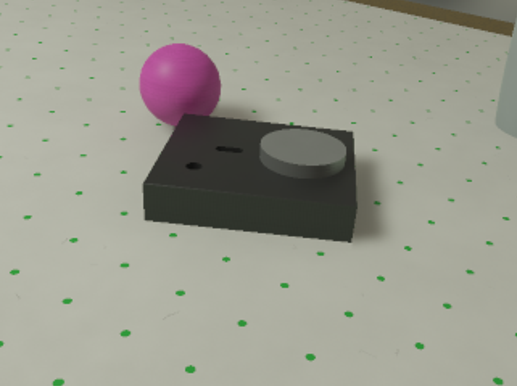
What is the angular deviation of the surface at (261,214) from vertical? approximately 0 deg
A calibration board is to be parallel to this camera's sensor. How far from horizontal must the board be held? approximately 61 deg
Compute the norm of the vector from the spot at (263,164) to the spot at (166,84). approximately 0.101 m
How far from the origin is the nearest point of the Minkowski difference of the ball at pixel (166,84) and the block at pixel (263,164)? approximately 0.009 m
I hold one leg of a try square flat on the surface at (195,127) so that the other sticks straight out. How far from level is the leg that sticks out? approximately 90 deg
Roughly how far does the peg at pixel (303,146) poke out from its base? approximately 0.008 m
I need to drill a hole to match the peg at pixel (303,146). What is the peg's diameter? approximately 0.049 m
